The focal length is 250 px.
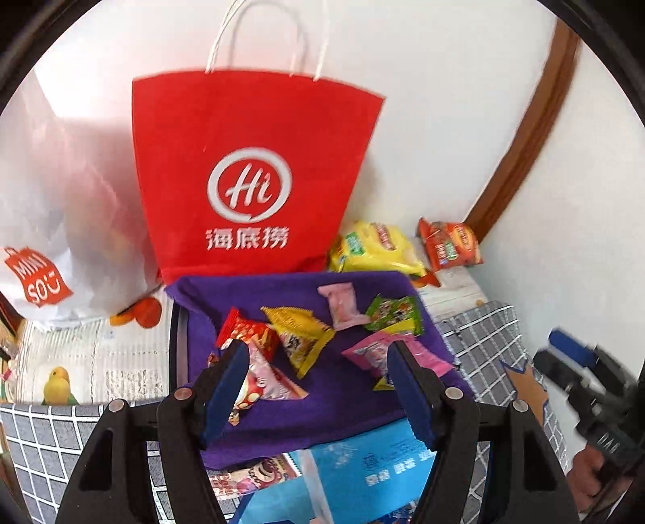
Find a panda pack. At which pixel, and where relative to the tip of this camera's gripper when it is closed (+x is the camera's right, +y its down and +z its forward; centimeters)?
(262, 383), offset (-4.7, 5.5, 6.8)

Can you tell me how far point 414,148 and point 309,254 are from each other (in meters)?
0.268

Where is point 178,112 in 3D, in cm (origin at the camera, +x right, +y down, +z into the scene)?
(-11.2, -13.6, 14.4)

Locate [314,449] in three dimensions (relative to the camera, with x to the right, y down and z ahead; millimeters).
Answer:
(-2, 140, 171)

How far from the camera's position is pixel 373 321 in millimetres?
332

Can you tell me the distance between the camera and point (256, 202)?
24.3cm

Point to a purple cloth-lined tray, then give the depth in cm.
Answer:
(282,290), 32.5 cm

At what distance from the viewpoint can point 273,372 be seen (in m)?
0.215

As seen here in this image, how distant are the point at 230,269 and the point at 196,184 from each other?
0.123 metres

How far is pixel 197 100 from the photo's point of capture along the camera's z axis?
14.3 centimetres

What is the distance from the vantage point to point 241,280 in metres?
0.300

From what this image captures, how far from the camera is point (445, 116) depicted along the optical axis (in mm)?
317

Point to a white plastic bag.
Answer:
(53, 194)

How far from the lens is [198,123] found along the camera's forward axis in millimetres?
160

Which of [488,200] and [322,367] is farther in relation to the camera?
[488,200]

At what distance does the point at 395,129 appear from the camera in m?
0.325

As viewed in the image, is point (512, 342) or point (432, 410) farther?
point (512, 342)

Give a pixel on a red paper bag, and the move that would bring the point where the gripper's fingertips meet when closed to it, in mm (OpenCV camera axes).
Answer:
(250, 173), offset (-63, -136, 85)

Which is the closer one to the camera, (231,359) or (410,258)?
(231,359)

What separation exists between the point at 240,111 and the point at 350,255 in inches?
10.03

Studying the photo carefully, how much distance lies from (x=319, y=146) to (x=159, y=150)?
0.148 meters
